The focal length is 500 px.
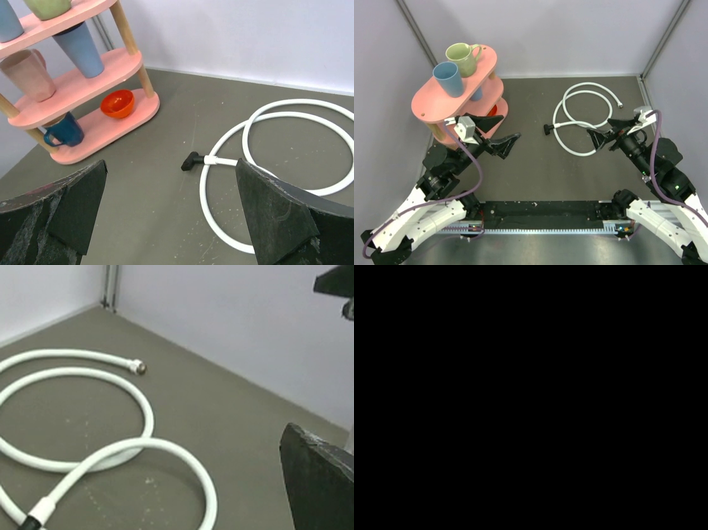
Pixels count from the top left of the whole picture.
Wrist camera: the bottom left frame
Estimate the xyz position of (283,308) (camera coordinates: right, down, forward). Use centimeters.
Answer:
(18.3, -15.5, 86.9)

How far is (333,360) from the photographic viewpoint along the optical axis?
856 millimetres

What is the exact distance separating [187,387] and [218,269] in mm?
233

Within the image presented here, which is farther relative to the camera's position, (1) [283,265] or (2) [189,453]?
(1) [283,265]

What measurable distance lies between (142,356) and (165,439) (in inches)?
8.89

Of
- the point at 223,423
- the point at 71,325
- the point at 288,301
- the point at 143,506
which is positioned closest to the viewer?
the point at 143,506

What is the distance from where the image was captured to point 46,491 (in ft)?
2.063

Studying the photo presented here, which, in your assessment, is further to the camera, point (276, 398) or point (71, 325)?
point (71, 325)

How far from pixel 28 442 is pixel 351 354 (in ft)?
1.754

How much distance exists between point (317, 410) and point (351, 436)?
0.479 ft

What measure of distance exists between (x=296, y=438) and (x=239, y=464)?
1.985 feet

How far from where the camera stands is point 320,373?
88.1cm

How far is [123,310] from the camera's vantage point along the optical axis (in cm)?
110.5

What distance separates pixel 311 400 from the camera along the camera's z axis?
0.894 meters

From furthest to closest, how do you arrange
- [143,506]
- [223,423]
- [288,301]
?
[288,301]
[223,423]
[143,506]

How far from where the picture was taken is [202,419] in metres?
0.803

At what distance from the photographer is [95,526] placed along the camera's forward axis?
60.0cm

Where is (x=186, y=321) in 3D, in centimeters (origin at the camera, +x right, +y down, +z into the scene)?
(1.8, -15.6, 100.4)

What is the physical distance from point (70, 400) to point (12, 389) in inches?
3.68

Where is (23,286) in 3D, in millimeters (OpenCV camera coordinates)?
(-286, -206, 890)

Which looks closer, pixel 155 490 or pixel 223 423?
pixel 155 490

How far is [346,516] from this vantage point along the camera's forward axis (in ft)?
0.347

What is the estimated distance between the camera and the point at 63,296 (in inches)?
39.04
